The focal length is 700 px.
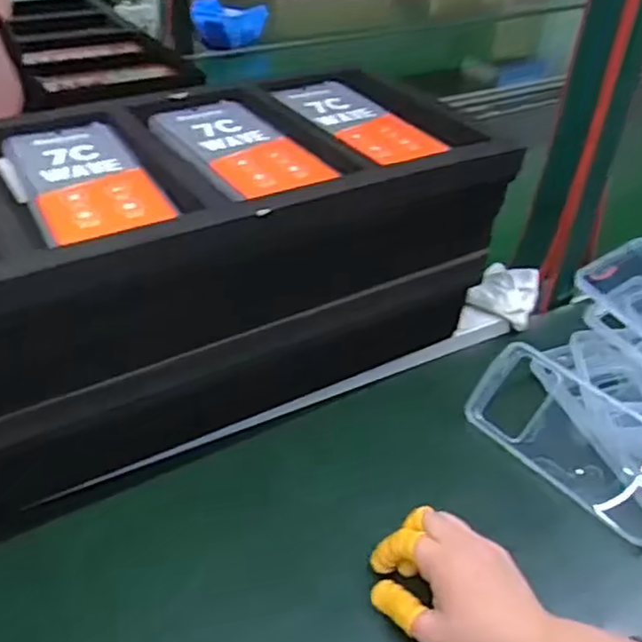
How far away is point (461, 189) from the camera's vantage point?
49.4cm

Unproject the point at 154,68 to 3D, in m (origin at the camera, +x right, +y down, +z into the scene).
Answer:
(-0.224, -0.338, 0.935)

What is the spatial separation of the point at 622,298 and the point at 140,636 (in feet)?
1.513

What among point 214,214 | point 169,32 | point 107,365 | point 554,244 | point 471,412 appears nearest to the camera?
point 214,214

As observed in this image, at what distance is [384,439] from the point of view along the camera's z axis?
656 millimetres

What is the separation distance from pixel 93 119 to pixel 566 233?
41.5 cm

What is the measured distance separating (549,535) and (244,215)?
0.350 meters

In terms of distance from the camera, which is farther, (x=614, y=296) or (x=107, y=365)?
(x=614, y=296)

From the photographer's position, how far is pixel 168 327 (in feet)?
1.501

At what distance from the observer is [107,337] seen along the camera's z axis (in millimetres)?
442

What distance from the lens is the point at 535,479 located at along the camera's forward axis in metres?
0.561

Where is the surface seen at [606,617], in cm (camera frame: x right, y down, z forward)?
(20.9, 21.7, 50.9)

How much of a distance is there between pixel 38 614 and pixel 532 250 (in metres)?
0.505

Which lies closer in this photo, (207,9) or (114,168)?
(114,168)

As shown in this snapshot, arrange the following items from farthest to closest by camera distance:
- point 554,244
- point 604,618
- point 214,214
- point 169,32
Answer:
point 169,32, point 554,244, point 604,618, point 214,214

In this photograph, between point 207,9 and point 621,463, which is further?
point 207,9

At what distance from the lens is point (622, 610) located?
501 mm

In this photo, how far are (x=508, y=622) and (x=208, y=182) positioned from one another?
330 mm

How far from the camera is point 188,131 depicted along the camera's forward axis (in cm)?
52.5

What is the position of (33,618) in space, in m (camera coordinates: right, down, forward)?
(-0.180, 0.186, 0.433)

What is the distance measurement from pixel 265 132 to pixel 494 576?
34.9cm

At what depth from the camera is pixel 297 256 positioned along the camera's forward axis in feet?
1.536

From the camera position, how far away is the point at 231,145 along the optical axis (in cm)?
51.0
